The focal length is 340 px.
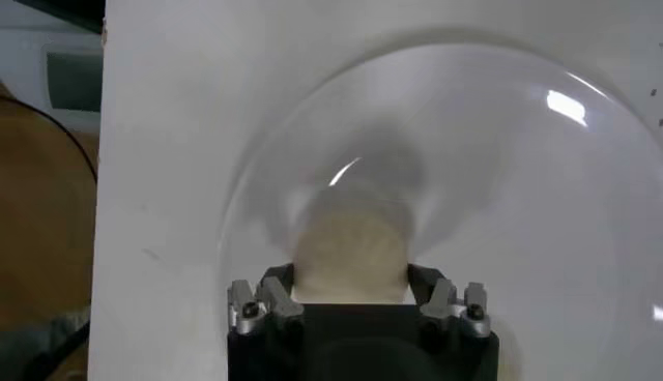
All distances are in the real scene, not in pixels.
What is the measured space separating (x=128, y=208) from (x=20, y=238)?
93.0 centimetres

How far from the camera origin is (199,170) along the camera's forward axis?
0.250 m

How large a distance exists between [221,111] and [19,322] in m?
1.072

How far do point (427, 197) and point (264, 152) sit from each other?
0.116m

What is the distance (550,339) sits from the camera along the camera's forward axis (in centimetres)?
24.7

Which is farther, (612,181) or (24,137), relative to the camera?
(24,137)

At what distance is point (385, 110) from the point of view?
231 millimetres

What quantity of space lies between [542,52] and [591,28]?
38 mm

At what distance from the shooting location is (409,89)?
228 millimetres

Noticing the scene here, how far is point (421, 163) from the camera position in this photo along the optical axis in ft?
0.787

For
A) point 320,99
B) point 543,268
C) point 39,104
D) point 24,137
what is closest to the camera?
point 320,99

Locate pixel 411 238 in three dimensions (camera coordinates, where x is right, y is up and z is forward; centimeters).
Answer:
(5.4, -3.1, 24.5)

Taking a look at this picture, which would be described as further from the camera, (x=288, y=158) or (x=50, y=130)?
(x=50, y=130)

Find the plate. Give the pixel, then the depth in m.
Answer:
(518, 186), 0.240 m

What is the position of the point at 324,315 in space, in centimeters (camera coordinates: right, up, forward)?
(-0.5, -5.6, 15.8)

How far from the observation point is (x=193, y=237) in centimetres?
25.2

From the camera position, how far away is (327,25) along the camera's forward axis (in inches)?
9.67

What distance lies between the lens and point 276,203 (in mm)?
233
